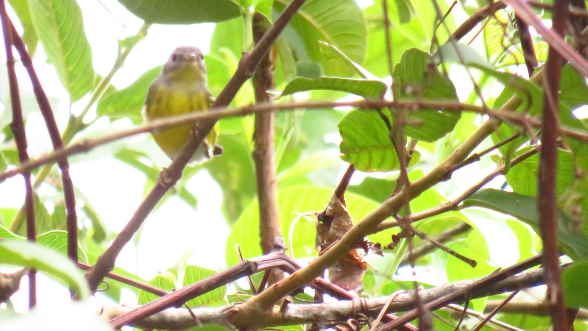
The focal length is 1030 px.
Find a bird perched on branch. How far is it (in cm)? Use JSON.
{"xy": [180, 100], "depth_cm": 70.3}
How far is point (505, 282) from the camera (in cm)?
41.2
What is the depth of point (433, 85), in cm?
39.7
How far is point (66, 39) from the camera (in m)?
0.49
